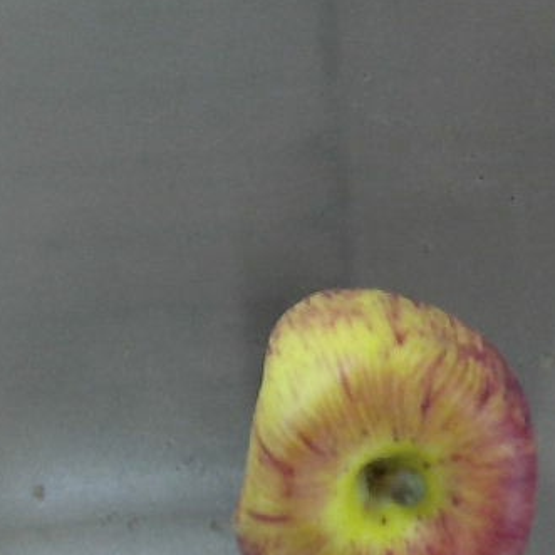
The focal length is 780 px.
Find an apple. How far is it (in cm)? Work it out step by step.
Location: (388, 507)
Opposite edges: (251, 440), (534, 494)
Size in pixels = √((534 − 251)² + (494 − 440)²) = 288 px
True size ≈ 5.4 cm
Distance = focal length × true size / size in pixels = 780 × 5.4 / 288 = 14.6 cm
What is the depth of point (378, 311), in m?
0.15
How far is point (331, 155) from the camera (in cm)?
20.5
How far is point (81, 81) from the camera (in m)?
0.20
